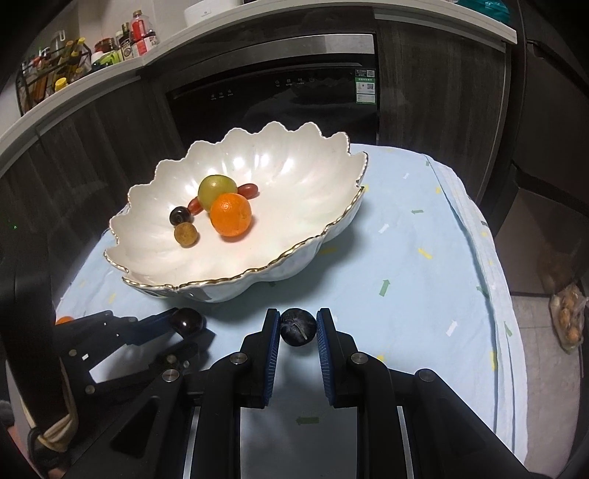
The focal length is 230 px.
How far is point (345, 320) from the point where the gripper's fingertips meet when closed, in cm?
4.5

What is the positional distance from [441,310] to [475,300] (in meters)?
0.04

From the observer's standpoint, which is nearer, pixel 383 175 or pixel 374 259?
pixel 374 259

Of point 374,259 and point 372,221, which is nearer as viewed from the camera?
point 374,259

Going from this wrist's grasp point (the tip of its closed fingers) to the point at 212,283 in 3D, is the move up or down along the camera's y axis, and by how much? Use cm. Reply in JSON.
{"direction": "up", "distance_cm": 2.1}

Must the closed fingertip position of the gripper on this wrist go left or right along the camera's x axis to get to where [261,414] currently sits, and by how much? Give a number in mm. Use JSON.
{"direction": "left", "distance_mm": 24}

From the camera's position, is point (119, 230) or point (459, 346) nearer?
point (459, 346)

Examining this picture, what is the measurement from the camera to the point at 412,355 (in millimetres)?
129

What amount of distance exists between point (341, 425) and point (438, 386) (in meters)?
0.08

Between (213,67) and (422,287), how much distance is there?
623 millimetres

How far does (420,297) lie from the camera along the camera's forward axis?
0.511 ft

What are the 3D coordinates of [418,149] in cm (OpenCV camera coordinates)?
(28.9, -25.0, 45.0)

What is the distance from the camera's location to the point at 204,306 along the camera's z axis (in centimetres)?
18.1

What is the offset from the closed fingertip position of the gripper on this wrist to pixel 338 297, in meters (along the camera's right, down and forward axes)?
(0.030, -0.003, 0.041)

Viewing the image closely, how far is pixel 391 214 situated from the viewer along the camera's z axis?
22.2cm

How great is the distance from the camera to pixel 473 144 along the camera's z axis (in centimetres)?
37.7

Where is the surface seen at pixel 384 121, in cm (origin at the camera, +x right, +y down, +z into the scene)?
(19.7, -29.9, 42.5)

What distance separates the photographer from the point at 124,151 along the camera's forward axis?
0.43 meters

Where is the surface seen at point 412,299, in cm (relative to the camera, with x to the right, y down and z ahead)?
(8.8, 3.5, 15.6)

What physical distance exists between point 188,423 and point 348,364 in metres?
0.06

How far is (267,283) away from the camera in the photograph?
0.19 metres

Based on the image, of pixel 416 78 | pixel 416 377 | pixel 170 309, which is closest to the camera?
pixel 416 377

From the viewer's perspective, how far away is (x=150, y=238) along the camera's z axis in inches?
8.83

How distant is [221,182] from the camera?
0.739 ft

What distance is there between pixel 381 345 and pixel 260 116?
1.841 feet

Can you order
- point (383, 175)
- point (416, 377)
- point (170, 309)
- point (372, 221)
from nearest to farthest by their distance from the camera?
point (416, 377)
point (170, 309)
point (372, 221)
point (383, 175)

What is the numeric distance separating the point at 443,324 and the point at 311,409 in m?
0.11
